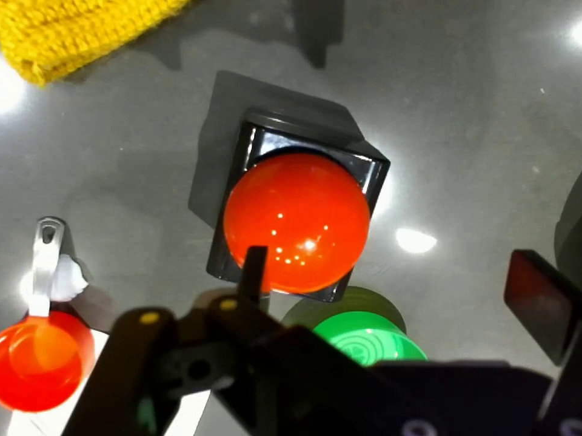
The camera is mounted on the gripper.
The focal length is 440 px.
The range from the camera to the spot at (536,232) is 0.378 m.
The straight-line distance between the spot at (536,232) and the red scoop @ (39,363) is 0.439 m.
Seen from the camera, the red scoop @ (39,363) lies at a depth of 0.384 m.
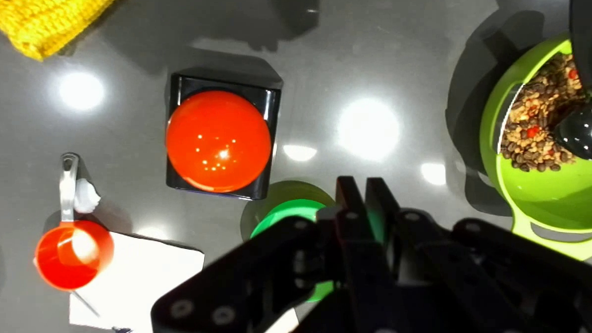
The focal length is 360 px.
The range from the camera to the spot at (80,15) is 0.343 m.
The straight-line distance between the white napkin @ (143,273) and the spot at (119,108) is 0.208 m.
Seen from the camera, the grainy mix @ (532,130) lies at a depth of 0.372 m.
